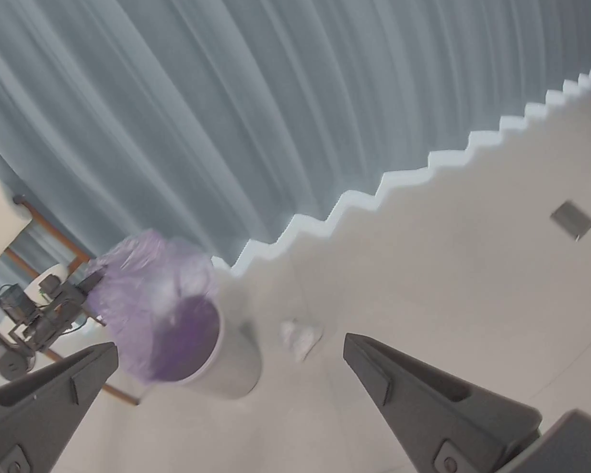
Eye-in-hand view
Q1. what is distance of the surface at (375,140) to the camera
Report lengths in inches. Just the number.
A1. 31.2

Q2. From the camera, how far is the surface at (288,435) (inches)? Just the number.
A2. 18.8

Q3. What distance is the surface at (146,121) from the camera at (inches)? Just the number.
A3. 22.7

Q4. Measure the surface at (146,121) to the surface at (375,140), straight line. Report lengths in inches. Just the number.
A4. 28.3

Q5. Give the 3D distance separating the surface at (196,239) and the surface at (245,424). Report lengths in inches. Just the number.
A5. 26.3

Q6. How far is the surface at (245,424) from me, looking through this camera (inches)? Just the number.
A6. 20.4

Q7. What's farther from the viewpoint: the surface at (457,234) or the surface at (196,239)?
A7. surface at (196,239)

